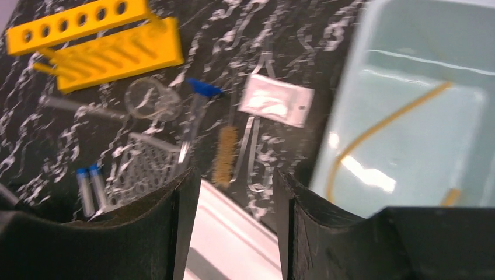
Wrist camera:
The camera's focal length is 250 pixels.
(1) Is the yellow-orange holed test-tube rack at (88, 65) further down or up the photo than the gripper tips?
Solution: up
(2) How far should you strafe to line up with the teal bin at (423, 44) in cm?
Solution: right by 20.5 cm
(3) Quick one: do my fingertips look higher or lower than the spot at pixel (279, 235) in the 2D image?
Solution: higher
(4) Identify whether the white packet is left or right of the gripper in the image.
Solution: right
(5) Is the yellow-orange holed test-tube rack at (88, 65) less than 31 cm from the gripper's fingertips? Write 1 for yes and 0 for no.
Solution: 0
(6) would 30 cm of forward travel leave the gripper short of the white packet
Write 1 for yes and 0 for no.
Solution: 0
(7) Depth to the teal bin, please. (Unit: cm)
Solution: 27.8 cm
